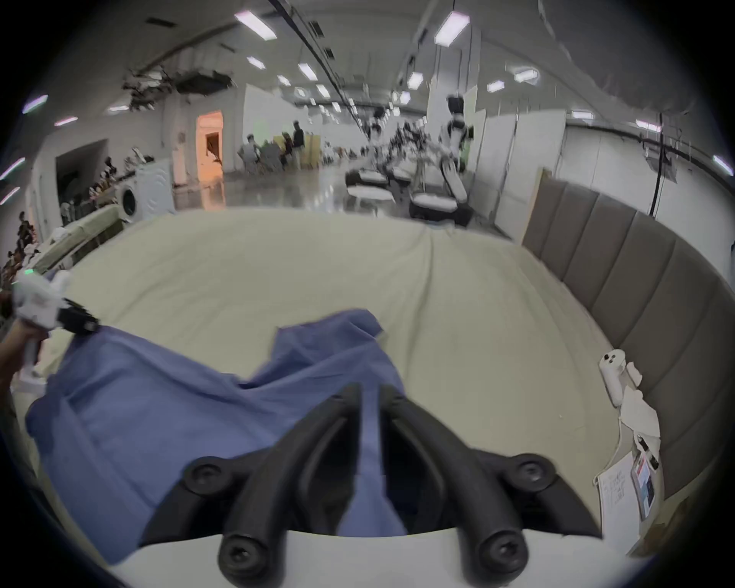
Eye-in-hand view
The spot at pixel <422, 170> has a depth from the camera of 3365 mm.
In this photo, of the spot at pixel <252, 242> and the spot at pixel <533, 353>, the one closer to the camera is the spot at pixel <533, 353>.
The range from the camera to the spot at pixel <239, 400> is 167 mm.
